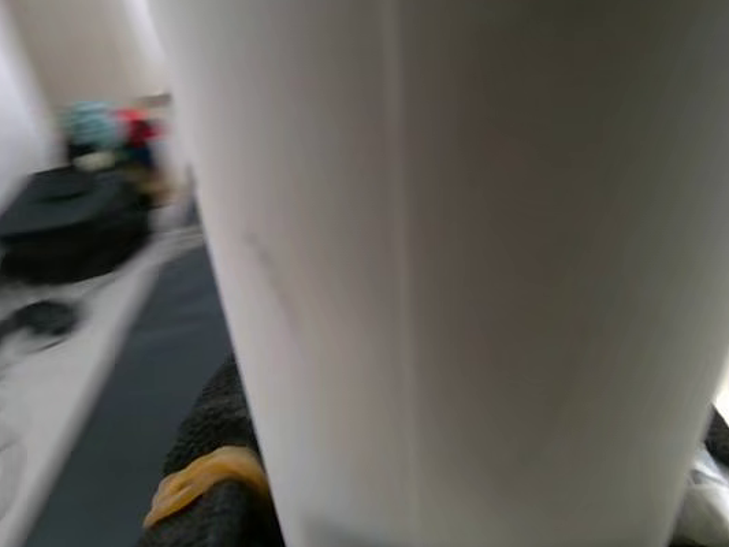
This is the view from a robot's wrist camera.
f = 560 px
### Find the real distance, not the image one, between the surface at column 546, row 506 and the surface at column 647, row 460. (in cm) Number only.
1.2

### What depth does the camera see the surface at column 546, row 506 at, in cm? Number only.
6.2

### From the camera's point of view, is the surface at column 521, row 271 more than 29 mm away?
yes

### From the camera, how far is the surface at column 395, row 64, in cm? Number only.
4.4

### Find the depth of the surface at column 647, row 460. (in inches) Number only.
2.4

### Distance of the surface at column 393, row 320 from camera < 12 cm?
yes

